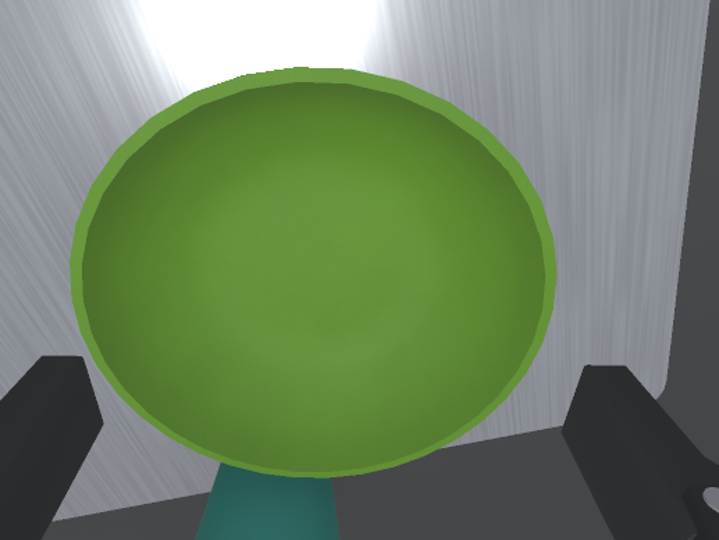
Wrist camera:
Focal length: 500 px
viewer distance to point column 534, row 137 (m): 0.151
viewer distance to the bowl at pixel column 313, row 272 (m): 0.163
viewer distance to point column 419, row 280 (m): 0.168
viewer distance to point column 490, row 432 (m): 0.212
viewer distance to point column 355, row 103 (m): 0.120
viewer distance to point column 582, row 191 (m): 0.160
